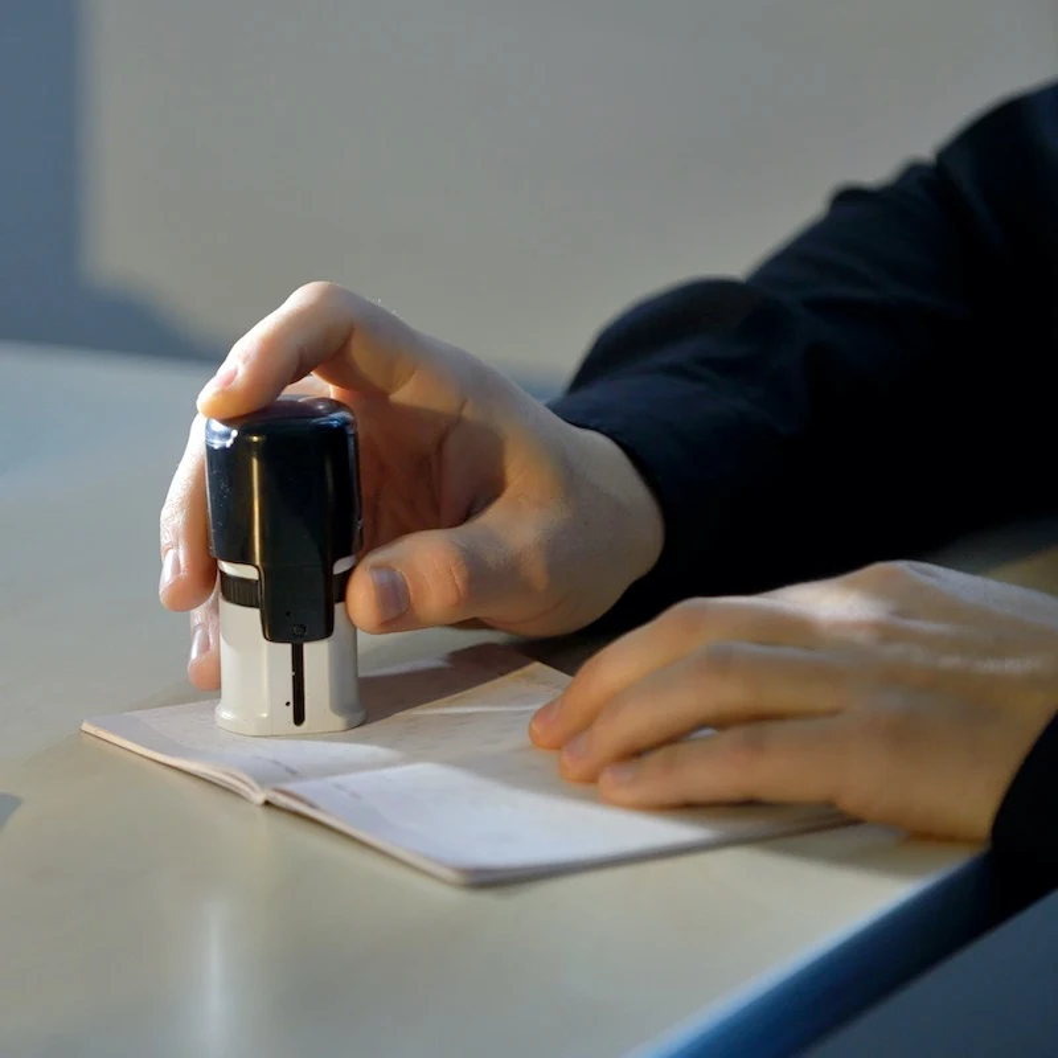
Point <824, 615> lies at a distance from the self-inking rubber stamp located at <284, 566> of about 5.1 inches.
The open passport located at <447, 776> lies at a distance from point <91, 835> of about 3.2 inches.
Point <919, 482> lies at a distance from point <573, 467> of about 6.3 inches.
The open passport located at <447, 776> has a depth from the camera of 20.7 inches.
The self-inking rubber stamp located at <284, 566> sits 21.2 inches from the camera.
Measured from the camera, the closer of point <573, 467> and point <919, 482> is point <573, 467>.
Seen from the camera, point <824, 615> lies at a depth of 21.5 inches.
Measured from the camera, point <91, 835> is 19.9 inches away.
